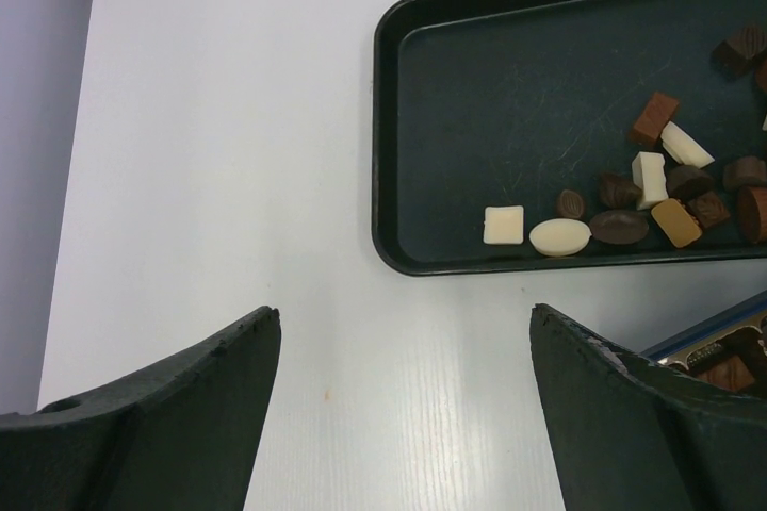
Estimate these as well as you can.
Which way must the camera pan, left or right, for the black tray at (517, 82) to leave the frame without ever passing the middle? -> Left.
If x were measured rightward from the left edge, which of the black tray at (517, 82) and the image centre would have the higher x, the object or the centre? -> The object.
